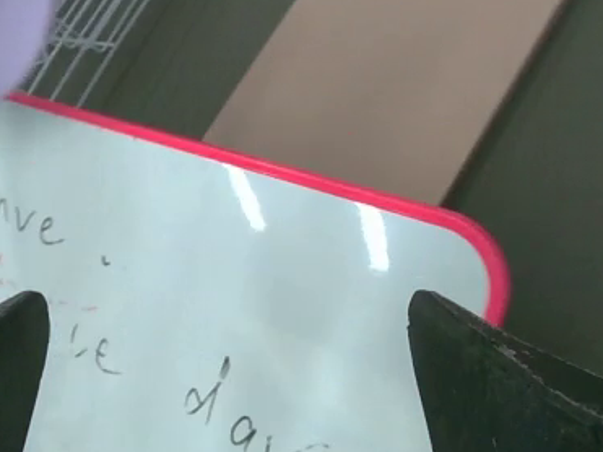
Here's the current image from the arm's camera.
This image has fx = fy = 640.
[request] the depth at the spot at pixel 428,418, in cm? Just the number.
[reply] 13.8
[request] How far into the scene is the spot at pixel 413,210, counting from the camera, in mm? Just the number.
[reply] 238
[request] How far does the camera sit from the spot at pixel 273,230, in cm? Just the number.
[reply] 27.6
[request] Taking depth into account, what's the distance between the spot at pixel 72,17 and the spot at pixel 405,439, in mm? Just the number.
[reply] 672
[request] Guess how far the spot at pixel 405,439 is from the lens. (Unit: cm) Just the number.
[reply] 25.9
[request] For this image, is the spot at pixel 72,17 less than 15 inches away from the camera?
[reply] No
